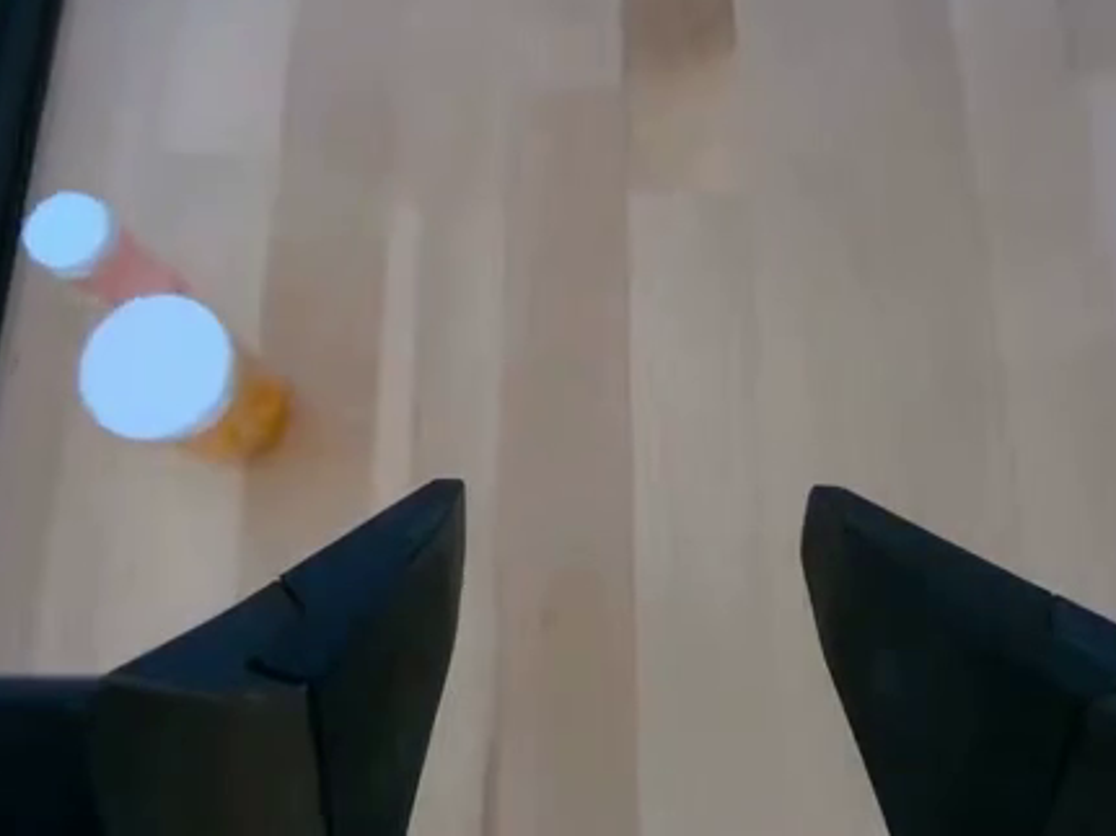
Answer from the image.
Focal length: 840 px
<question>From where this photo was taken, how far away is the white cap at column 159, row 358 (mm)?</question>
<answer>246 millimeters</answer>
<question>Looking at the white cap at column 159, row 358, how wide is it (mm)?</question>
<answer>45 millimeters</answer>
<question>So how far away from us is the small pink bottle in this picture (mm)?</question>
<answer>261 millimeters</answer>
